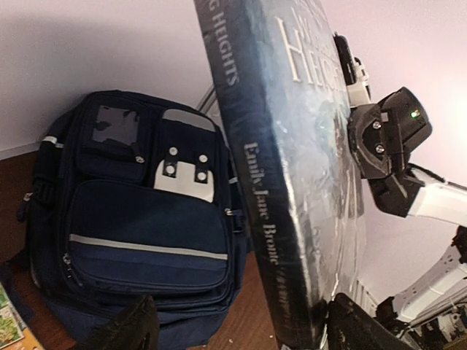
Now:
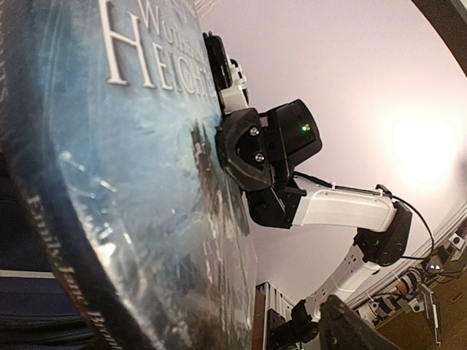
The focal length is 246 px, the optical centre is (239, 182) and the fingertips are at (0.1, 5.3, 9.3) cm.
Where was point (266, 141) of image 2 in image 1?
[386, 134]
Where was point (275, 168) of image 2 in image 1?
[392, 160]
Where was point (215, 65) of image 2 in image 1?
[342, 63]
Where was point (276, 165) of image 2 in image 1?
[393, 157]
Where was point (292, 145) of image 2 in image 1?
[405, 132]
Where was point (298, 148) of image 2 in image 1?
[411, 134]
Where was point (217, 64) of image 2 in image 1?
[343, 62]
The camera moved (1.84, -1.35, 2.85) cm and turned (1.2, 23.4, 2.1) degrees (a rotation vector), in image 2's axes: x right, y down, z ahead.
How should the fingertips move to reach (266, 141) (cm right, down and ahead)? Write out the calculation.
Same point in image 1: (386, 134)
Lens distortion: too large to triangulate
Depth ≈ 20.1 cm
Right of the camera ≈ 2.2 cm
Down from the camera ≈ -3.5 cm
Offset = (right, down, depth) - fingertips = (2.2, -3.5, 20.1) - (0.1, 5.3, 9.3) = (2.1, -8.8, 10.8) cm
Between the fingers? no
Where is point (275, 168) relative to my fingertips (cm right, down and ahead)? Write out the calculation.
Same point in image 1: (392, 160)
Lens distortion: too large to triangulate
Depth ≈ 21.1 cm
Right of the camera = (x - centre x) × depth / focal length = (275 - 239) × 21.1 / 246 = 3.1 cm
Down from the camera = (y - centre y) × depth / focal length = (168 - 182) × 21.1 / 246 = -1.2 cm
Offset = (right, down, depth) - fingertips = (3.1, -1.2, 21.1) - (0.1, 5.3, 9.3) = (3.0, -6.5, 11.8) cm
Between the fingers? no
